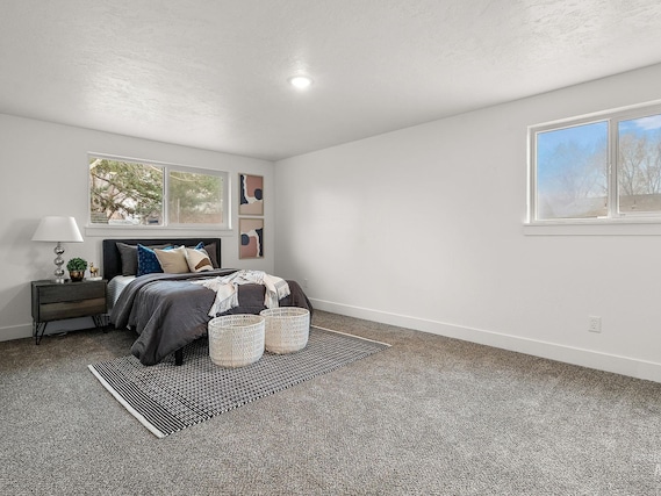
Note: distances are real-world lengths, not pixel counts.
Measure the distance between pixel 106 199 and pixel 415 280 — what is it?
384 centimetres

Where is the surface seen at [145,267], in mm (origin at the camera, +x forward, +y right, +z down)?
(4429, -2130, 229)

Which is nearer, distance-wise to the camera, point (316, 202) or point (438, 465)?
point (438, 465)

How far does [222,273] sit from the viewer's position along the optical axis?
4.40 meters

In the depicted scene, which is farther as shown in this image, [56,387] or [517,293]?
[517,293]

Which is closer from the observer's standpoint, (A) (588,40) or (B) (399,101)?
(A) (588,40)

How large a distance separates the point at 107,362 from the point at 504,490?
3.07 meters

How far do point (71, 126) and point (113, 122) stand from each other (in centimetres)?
56

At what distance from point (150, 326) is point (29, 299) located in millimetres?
1984

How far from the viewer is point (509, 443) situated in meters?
1.92

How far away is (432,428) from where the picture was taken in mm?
2082

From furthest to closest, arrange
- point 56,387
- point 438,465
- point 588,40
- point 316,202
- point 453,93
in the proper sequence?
point 316,202
point 453,93
point 56,387
point 588,40
point 438,465

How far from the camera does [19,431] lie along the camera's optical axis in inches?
83.0

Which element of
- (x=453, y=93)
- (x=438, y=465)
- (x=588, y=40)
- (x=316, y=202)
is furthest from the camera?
(x=316, y=202)

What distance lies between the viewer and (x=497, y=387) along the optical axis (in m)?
2.62

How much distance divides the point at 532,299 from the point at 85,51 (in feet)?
12.9

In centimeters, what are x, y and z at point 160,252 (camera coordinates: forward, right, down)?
(447, -198, 5)

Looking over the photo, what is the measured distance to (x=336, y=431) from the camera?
206 cm

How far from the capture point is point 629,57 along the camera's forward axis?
99.7 inches

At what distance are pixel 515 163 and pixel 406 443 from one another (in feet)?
8.72

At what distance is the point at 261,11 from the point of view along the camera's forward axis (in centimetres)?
209

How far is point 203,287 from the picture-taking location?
3361 millimetres

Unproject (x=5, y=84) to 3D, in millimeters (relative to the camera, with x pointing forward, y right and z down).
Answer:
(3117, -2607, -1316)
